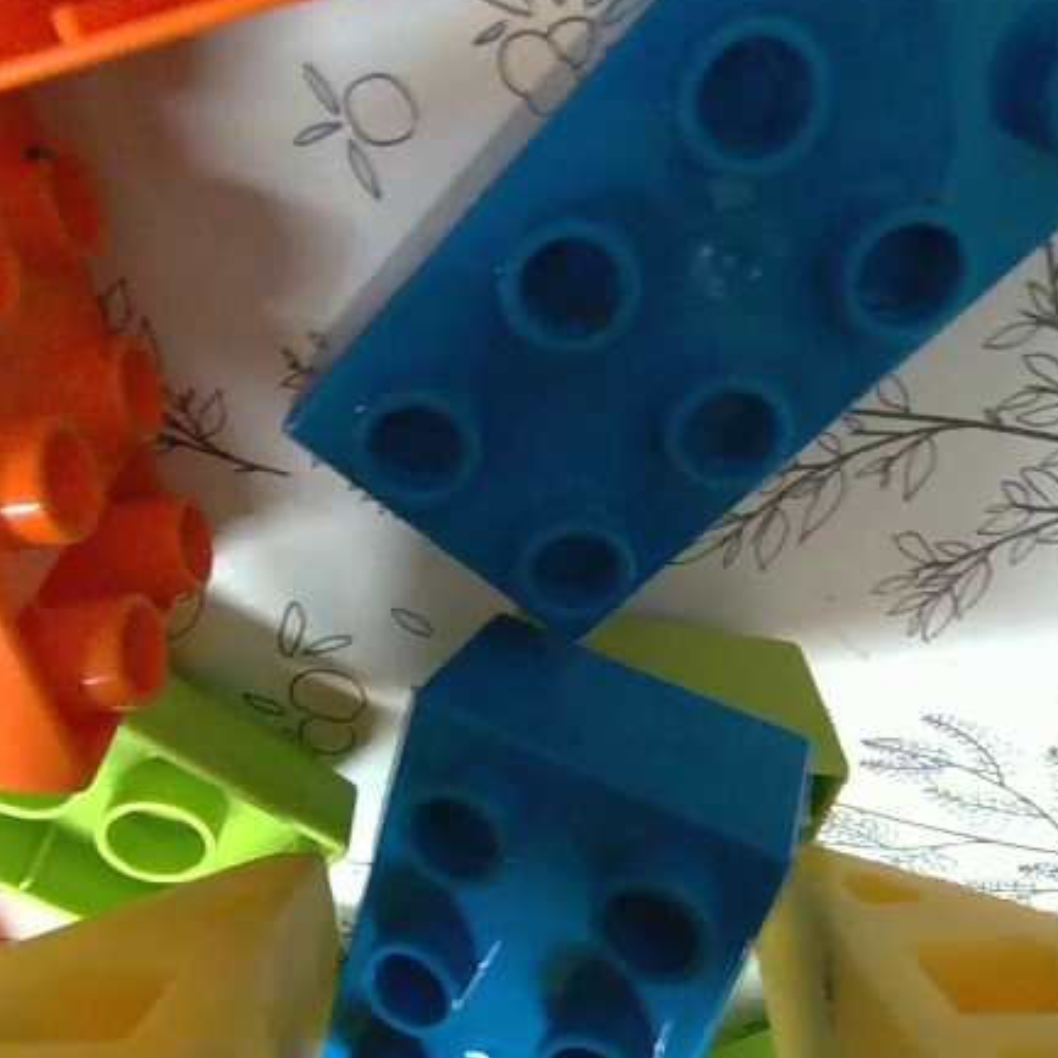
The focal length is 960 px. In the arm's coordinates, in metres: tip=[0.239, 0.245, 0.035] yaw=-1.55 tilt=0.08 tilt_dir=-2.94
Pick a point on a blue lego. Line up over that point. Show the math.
Blue lego: pixel (590, 829)
Spot straight below the gripper: (547, 892)
Gap right in the picture ≈ 0.002 m
Gap up in the picture ≈ 0.022 m
Picture right, in the arm's axes = (cos(yaw), sin(yaw)) = (cos(-1.55), sin(-1.55)) = (0.021, -1.000)
Picture up, in the arm's axes = (-sin(yaw), cos(yaw)) = (1.000, 0.021)
Move = gap right * picture right + gap up * picture up = 0.002 * (0.021, -1.000) + 0.022 * (1.000, 0.021) = (0.022, -0.002) m
Target = tip + move = (0.239, 0.245) + (0.022, -0.002) = (0.261, 0.243) m
Length of the move = sqrt(0.022^2 + (-0.002)^2) = 0.022 m
Lined up before moving (within 0.02 m)? 0.022 >= 0.02, so no
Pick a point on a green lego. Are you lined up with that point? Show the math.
Green lego: pixel (199, 792)
Spot straight below the gripper: (547, 892)
Gap right in the picture ≈ -0.039 m
Gap up in the picture ≈ 0.000 m
Picture right, in the arm's axes = (cos(yaw), sin(yaw)) = (cos(-1.55), sin(-1.55)) = (0.021, -1.000)
Picture up, in the arm's axes = (-sin(yaw), cos(yaw)) = (1.000, 0.021)
Move = gap right * picture right + gap up * picture up = -0.039 * (0.021, -1.000) + 0.000 * (1.000, 0.021) = (-0.001, 0.039) m
Target = tip + move = (0.239, 0.245) + (-0.001, 0.039) = (0.238, 0.284) m
Length of the move = sqrt((-0.001)^2 + 0.039^2) = 0.039 m
Lined up (within 0.02 m)? 0.039 >= 0.02, so no
